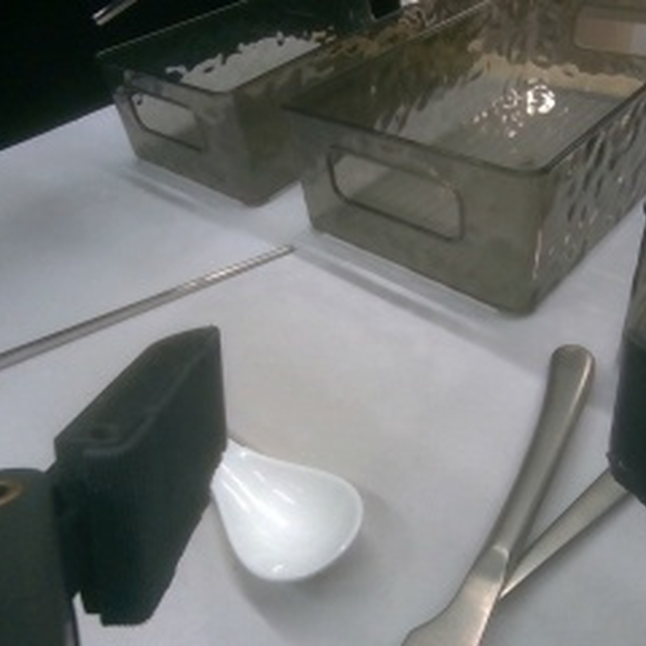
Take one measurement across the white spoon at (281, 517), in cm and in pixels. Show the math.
True size ≈ 4.3 cm
Opposite edges: (262, 576), (299, 463)
Apparent size = √((299 - 262)² + (576 - 463)²) = 119 px
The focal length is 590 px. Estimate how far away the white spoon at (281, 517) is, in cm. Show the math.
Depth = focal length · true size / apparent size = 590 · 4.3 / 119 = 21.3 cm
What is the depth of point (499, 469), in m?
0.219
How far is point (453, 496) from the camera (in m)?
0.213
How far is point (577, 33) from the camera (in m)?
0.435
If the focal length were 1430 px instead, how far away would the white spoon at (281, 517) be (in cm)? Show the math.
Depth = focal length · true size / apparent size = 1430 · 4.3 / 119 = 51.7 cm
